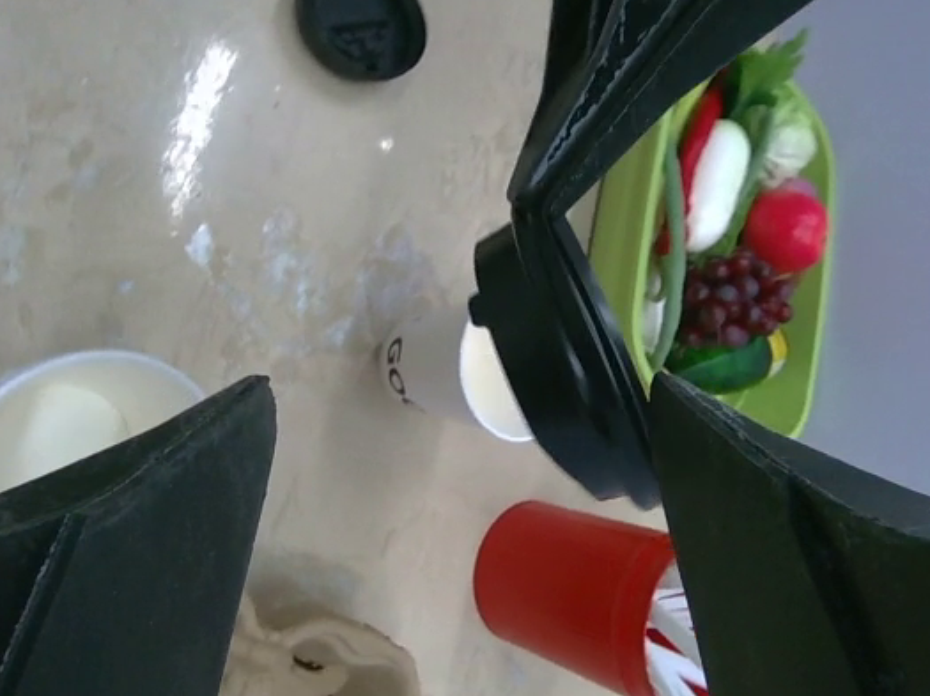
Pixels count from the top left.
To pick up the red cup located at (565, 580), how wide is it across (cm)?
Approx. 9.6 cm
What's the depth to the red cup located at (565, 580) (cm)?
Approx. 44.3 cm
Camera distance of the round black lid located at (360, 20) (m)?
Approx. 0.464 m
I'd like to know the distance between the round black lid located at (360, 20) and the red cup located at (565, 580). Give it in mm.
Approx. 390 mm
